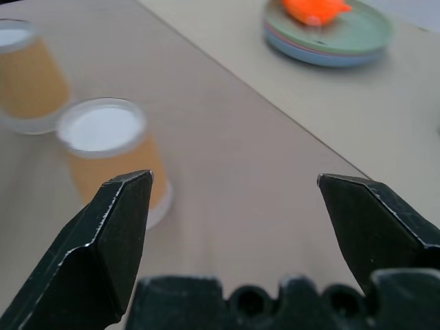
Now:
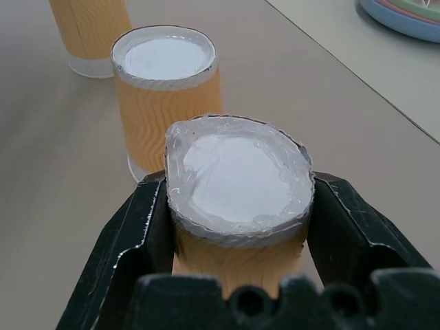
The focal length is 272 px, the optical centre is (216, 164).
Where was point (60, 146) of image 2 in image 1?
[14, 205]
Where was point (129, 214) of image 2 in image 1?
on the gripper
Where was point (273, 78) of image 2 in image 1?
[201, 113]
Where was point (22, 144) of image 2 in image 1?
out of view
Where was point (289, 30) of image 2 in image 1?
[210, 66]
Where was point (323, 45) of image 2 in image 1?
[240, 77]
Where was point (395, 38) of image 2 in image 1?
[296, 65]
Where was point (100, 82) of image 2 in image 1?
[44, 138]
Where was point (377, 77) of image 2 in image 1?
[284, 101]
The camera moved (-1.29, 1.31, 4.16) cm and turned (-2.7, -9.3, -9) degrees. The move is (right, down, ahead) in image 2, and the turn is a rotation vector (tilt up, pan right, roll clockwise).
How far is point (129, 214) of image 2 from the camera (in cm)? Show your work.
In image 1: it moves with the camera, so can't triangulate
Estimated depth: about 6.8 cm
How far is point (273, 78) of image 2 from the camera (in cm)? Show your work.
In image 1: (201, 113)
Lens distortion: small
Corrected for the turn = (201, 113) rotated by (2.7, 9.3, 9) degrees = (255, 101)
Parallax in y = 101 - 78 = 23 px
Pixels from centre = 101 - 164 = -63 px
Depth = (focal length * move down - pixels from centre * move ahead) / parallax = (272 * 1.31 - (-63) * 4.16) / 23 = (356.32 - (-262.08)) / 23 = 618.4 / 23 = 26.9 cm
